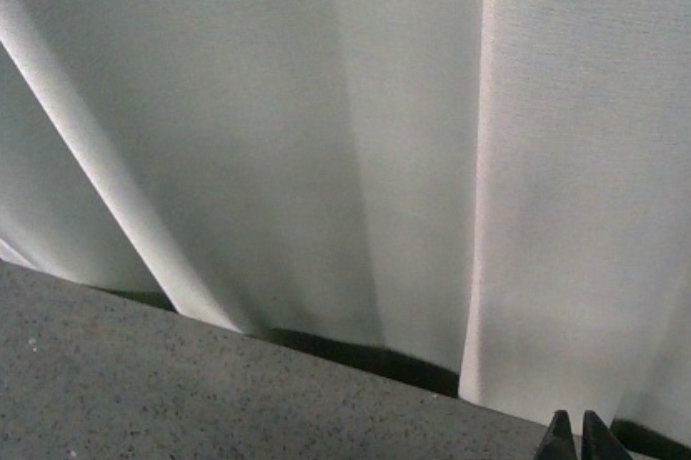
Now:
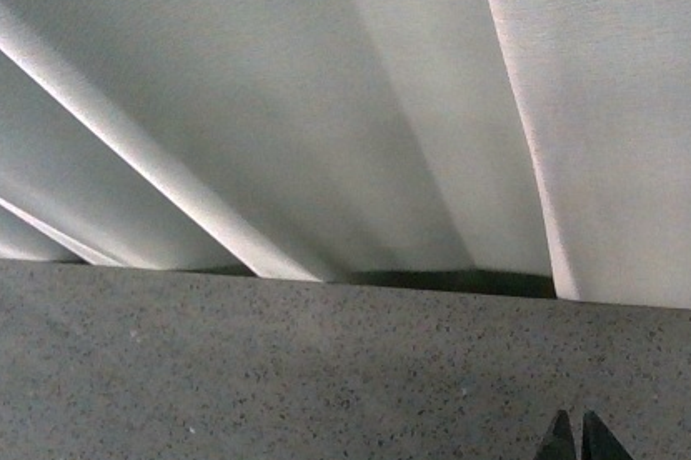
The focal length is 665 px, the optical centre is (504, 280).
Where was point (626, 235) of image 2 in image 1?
[535, 363]
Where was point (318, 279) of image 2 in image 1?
[238, 329]
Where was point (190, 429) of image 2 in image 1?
[71, 451]
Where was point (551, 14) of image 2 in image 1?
[525, 193]
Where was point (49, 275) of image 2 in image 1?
out of view
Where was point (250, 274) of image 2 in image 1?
[171, 309]
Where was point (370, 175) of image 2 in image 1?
[317, 250]
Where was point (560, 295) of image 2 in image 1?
[462, 395]
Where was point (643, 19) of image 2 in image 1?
[593, 215]
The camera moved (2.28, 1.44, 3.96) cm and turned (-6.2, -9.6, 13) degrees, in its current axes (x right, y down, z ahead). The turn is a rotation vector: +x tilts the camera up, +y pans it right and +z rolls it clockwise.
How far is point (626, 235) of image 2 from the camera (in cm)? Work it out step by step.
Match in image 1: (535, 363)
Lens distortion: small
Without the rotation = (535, 363) rotated by (6.2, 9.6, -13) degrees = (657, 270)
Disparity in y = 270 - 235 = 35 px
Pixels from centre = 270 - 280 = -10 px
Depth = (focal length * move down - pixels from centre * move ahead) / disparity = (665 * 1.44 - (-10) * 3.96) / 35 = (957.6 - (-39.6)) / 35 = 997.2 / 35 = 28.5 cm
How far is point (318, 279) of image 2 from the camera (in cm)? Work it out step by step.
Match in image 1: (238, 329)
Lens distortion: small
Without the rotation = (238, 329) rotated by (6.2, 9.6, -13) degrees = (369, 300)
Disparity in x = 369 - 318 = 51 px
Pixels from centre = 369 - 504 = -135 px
Depth = (focal length * move right - pixels from centre * move ahead) / disparity = (665 * 2.28 - (-135) * 3.96) / 51 = (1516.2 - (-534.6)) / 51 = 2050.8 / 51 = 40.2 cm
